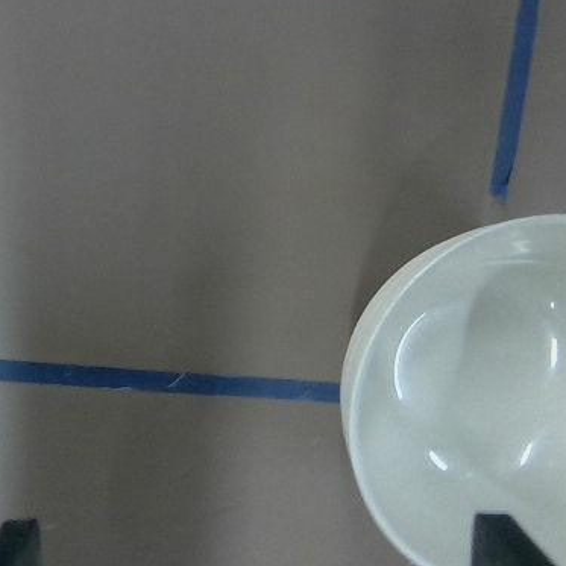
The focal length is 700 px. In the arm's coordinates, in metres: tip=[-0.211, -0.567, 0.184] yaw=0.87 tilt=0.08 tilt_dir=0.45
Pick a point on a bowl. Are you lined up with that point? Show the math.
Bowl: pixel (512, 374)
Going straight down, the gripper lands at: (197, 340)
Offset right in the picture: about 0.156 m
Offset up in the picture: about -0.020 m
Picture right, in the arm's axes = (cos(yaw), sin(yaw)) = (cos(0.87), sin(0.87)) = (0.645, 0.764)
Picture up, in the arm's axes = (-sin(yaw), cos(yaw)) = (-0.764, 0.645)
Move = offset right * picture right + offset up * picture up = 0.156 * (0.645, 0.764) + (-0.020) * (-0.764, 0.645) = (0.116, 0.106) m
New position = tip + move = (-0.211, -0.567) + (0.116, 0.106) = (-0.095, -0.461) m
Length of the move = sqrt(0.116^2 + 0.106^2) = 0.157 m
Lined up (within 0.02 m)? 0.157 >= 0.02, so no
